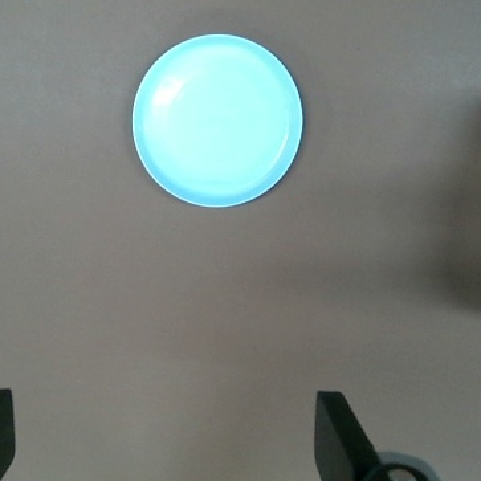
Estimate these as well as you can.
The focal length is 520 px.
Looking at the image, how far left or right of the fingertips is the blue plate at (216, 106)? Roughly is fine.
3 cm to the right
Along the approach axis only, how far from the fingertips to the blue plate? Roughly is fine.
Around 42 cm
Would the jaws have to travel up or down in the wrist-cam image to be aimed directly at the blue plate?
Up
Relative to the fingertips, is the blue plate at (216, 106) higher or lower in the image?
Higher
